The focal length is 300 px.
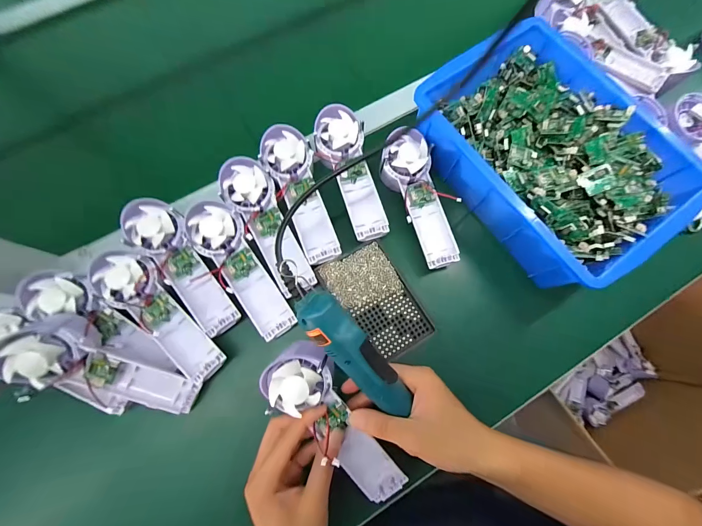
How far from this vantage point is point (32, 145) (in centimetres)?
57.0

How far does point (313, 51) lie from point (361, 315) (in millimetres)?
806

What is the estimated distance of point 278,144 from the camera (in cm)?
37.9

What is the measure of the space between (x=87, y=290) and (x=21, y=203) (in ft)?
1.251

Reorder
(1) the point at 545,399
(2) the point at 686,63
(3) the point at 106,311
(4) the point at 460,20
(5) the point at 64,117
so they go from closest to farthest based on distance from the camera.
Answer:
(3) the point at 106,311, (2) the point at 686,63, (1) the point at 545,399, (5) the point at 64,117, (4) the point at 460,20

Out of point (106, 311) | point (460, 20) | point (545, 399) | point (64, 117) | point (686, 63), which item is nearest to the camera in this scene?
point (106, 311)

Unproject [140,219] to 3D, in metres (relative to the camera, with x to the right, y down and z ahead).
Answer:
(-0.241, -0.050, 0.347)

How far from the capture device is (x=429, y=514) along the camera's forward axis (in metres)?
0.370

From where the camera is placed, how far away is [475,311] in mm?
421

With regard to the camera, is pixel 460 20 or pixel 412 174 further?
pixel 460 20

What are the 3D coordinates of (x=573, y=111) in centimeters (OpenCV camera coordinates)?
(27.8, -19.0, 38.1)

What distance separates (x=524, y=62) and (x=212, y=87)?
1.916ft

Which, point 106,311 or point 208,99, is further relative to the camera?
point 208,99

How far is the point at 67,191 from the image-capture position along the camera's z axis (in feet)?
2.159

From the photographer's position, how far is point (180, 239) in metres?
0.357

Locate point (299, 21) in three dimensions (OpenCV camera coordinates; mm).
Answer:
(-135, -630, 791)

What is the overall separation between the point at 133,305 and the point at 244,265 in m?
0.128

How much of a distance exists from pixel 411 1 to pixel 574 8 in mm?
541

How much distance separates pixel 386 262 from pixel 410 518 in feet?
1.036

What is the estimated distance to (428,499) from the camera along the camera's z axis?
0.377 metres

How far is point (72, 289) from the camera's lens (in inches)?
12.53

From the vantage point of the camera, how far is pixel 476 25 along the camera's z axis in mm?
868
